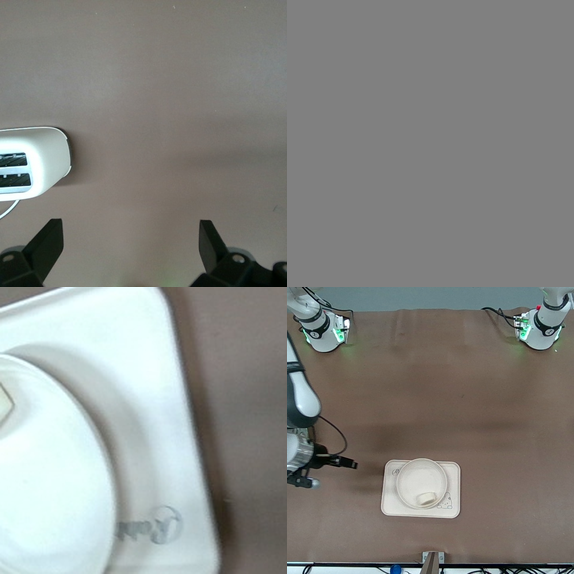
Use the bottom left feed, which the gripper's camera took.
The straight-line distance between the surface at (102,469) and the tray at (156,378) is 82 millimetres.
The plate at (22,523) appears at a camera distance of 439 millimetres.
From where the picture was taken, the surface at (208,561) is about 346 millimetres away.
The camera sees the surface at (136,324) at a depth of 347 millimetres.
